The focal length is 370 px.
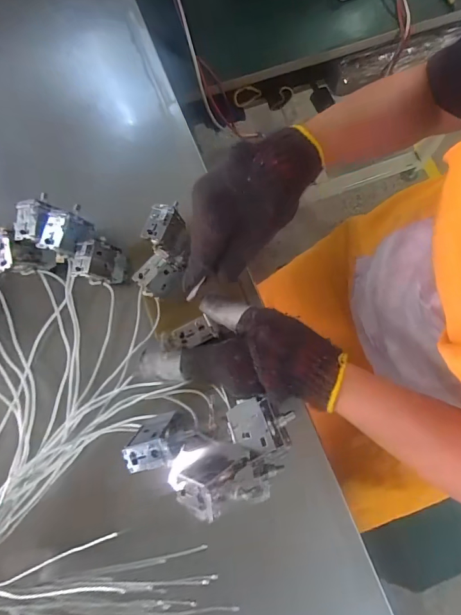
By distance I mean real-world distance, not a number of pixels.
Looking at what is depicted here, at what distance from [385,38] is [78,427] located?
25.44 inches

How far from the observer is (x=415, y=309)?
0.328m

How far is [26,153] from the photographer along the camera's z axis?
0.851 m

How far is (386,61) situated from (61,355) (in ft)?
2.247

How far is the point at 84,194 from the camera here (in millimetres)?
967

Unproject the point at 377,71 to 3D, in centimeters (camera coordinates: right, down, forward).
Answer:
(27.3, -44.0, 60.1)

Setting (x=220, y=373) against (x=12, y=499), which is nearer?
(x=220, y=373)

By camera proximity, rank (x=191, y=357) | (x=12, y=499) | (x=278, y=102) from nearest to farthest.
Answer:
(x=191, y=357) → (x=12, y=499) → (x=278, y=102)

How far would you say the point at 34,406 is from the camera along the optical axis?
43.3 centimetres

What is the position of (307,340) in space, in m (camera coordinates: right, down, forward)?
(0.066, 0.025, 0.308)

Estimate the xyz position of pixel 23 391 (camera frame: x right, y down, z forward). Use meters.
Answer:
(-0.197, 0.076, 0.440)

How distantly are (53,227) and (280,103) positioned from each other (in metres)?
0.517

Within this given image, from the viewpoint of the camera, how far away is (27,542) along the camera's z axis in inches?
18.42

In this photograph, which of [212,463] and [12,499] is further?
[12,499]

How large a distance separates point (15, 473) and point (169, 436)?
0.156 metres

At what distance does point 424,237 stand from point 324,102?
44.7cm

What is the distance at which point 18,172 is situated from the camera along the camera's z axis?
87.2cm

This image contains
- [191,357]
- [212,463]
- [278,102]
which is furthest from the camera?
[278,102]

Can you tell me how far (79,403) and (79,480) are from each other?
0.133 m

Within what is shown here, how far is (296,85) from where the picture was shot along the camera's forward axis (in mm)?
678

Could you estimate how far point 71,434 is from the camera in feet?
1.372

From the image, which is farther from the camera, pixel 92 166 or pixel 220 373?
pixel 92 166

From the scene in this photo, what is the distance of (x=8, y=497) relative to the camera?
398 mm
